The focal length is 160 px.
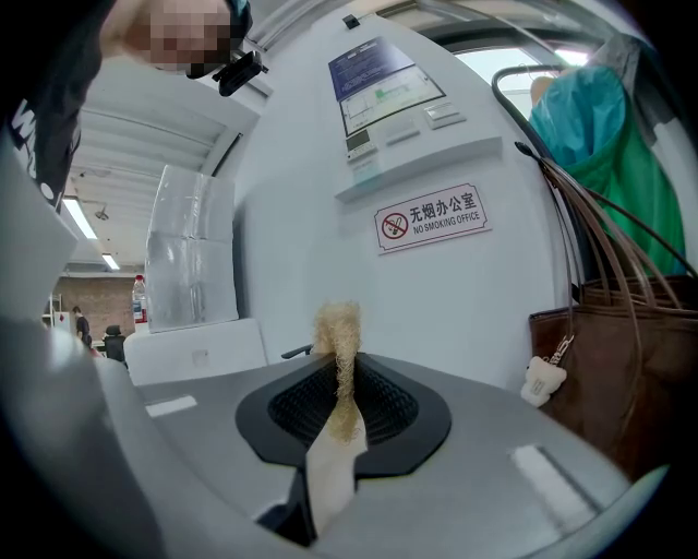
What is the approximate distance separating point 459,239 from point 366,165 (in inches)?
10.93

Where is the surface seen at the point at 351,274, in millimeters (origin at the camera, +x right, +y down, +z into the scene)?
(5, 0, 434)

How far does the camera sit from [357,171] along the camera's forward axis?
1.242ft

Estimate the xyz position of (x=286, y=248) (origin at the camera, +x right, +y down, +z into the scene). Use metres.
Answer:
(-0.227, -0.094, 0.565)

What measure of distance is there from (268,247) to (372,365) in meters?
0.652

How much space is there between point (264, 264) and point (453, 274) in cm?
64.6

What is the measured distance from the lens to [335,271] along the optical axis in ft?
1.507

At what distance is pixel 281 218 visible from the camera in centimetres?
58.6

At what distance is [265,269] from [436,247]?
604 millimetres

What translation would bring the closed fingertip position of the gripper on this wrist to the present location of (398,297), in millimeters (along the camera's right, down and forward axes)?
(119, -1, 261)

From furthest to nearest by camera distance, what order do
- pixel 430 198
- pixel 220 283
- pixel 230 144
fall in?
pixel 230 144, pixel 220 283, pixel 430 198

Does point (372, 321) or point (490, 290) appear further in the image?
point (372, 321)

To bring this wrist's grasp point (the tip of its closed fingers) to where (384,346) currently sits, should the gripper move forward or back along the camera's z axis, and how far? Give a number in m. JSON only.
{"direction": "forward", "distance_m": 0.272}

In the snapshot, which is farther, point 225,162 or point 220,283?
point 225,162

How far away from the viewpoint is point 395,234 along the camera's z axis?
0.375m

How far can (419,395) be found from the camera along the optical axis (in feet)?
0.175

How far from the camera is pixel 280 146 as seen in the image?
0.632 meters

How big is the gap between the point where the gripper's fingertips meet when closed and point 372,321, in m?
0.305

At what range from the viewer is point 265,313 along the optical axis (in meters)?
0.616

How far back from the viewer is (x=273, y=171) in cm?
64.4

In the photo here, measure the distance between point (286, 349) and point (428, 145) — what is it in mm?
736

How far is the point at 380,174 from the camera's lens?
34.8 cm

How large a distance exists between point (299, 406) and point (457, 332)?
34.6cm

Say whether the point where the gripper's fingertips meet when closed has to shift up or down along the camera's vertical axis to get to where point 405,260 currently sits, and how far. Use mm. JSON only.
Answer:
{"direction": "up", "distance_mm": 86}

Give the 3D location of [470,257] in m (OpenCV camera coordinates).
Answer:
(0.245, -0.036, 0.290)

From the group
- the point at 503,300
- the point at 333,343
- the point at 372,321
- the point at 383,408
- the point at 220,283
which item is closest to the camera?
the point at 383,408

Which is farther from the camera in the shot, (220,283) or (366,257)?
(220,283)
